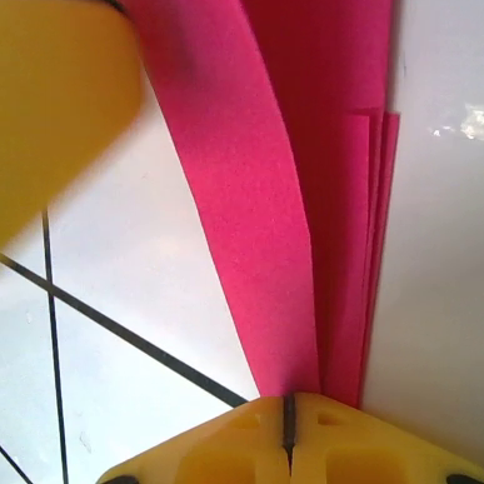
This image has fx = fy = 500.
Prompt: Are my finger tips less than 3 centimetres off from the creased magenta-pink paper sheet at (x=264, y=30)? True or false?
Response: False

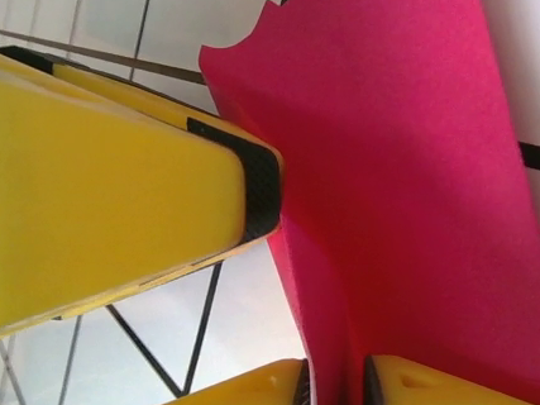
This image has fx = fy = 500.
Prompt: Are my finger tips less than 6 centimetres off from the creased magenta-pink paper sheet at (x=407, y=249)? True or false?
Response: True

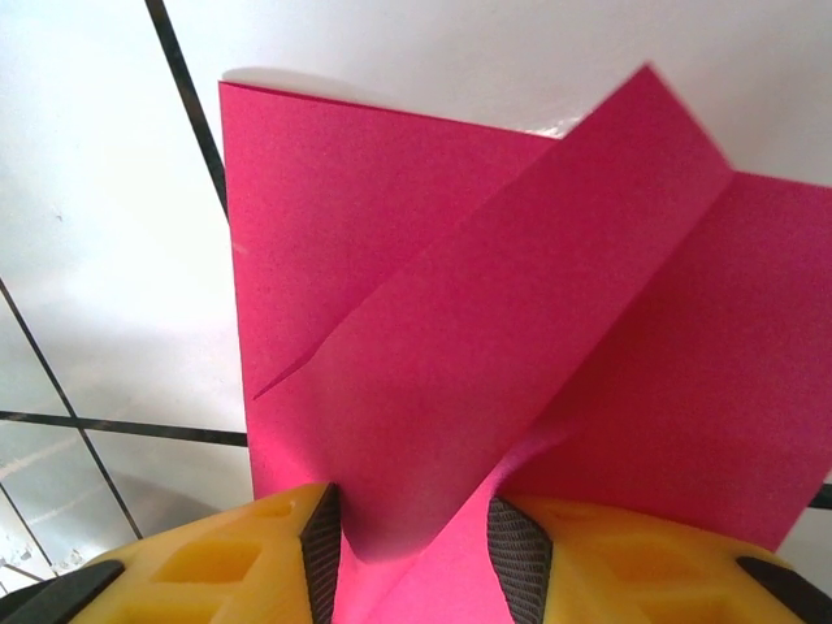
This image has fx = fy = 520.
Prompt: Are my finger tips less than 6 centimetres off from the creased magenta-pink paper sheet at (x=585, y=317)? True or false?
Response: True

